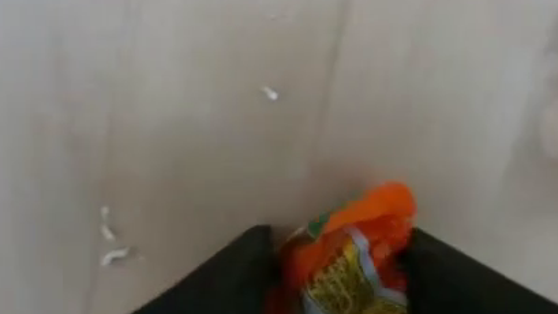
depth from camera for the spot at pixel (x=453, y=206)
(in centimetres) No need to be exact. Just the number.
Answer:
10
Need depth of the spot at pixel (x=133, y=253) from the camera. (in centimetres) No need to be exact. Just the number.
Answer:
10
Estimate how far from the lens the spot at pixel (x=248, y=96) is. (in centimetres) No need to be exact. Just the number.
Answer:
9
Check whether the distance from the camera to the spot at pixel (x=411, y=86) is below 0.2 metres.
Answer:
Yes.
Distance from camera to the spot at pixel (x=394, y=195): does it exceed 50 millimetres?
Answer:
Yes.
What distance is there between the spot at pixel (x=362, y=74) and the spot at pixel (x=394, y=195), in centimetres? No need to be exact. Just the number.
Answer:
3
